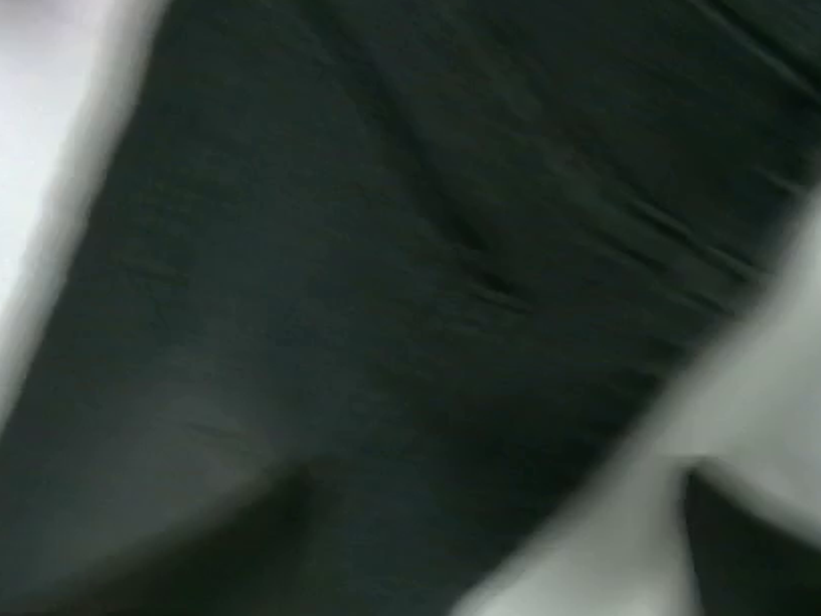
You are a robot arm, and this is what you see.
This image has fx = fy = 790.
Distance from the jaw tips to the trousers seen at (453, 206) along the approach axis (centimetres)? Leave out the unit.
9.5
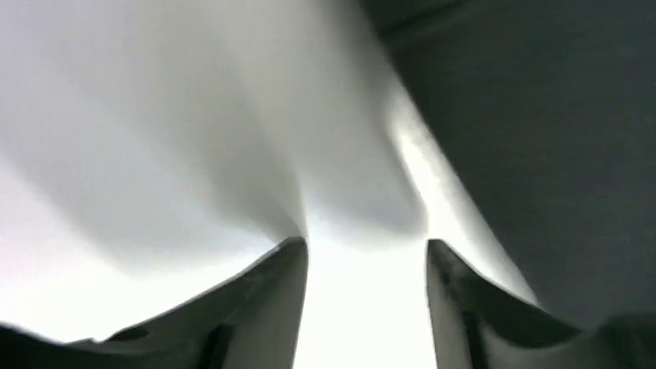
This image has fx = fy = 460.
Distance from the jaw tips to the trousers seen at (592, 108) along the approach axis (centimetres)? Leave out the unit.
3.1
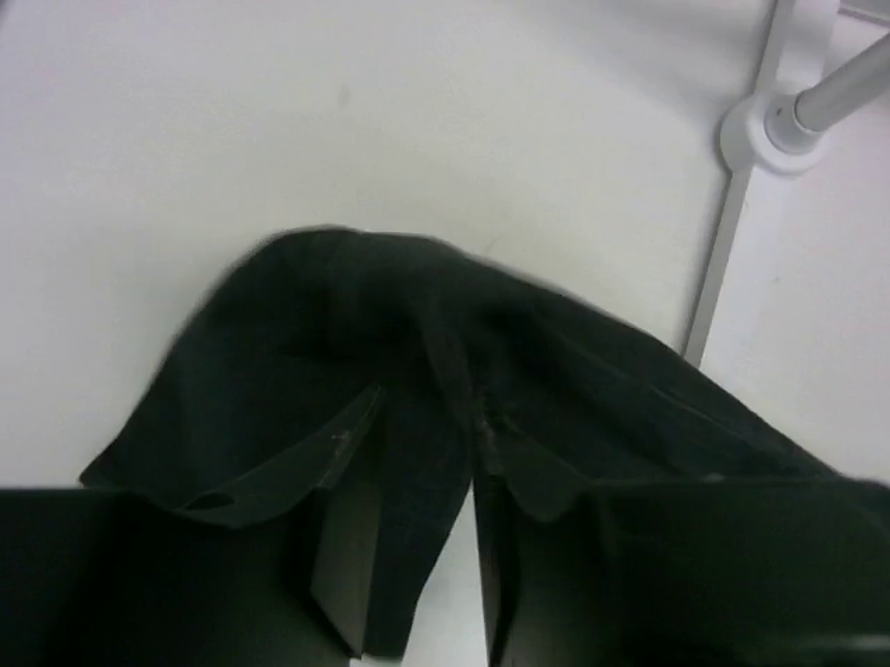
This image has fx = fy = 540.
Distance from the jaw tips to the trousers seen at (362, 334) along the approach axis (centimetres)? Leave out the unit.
11.2
